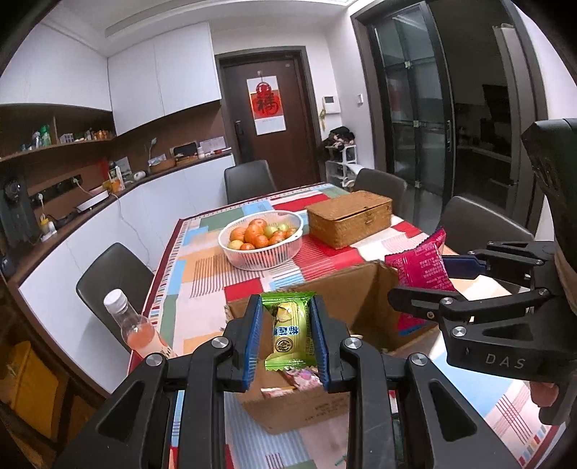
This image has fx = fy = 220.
- Any idea how far point column 177, row 198 is from point column 375, row 175 in meters? Answer in JSON.
- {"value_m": 1.65}
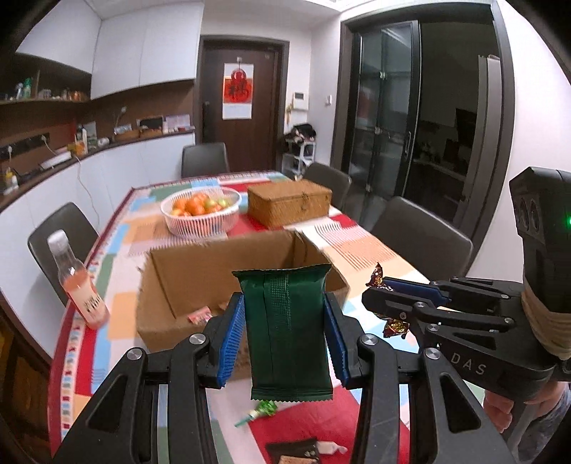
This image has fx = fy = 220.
- Any idea how far point column 197, row 199 is from point column 319, row 108 in meters? Answer in JSON.
- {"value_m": 1.94}
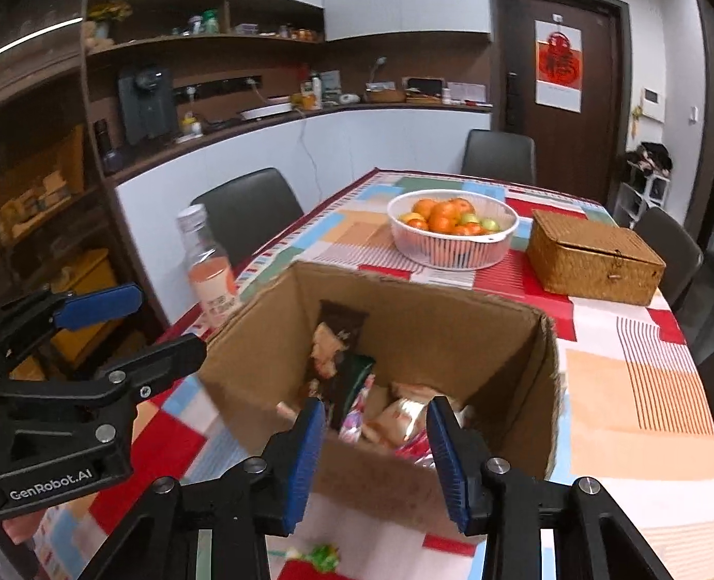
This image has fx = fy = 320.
- Any idea how far point column 463, row 371 is from point column 218, row 224 in meters? Answer in JSON.
- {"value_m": 0.79}
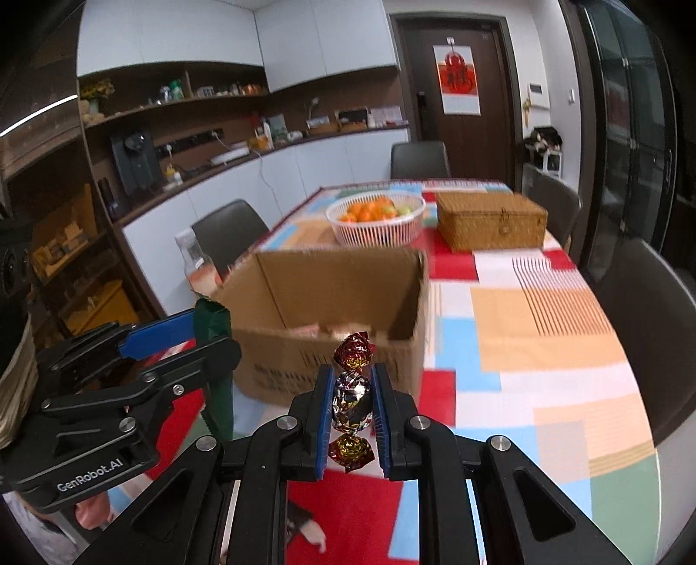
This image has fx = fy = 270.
- Any idea how far point column 149, row 280 is from point column 285, row 237 in meters? Answer in JSON.
- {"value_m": 0.63}
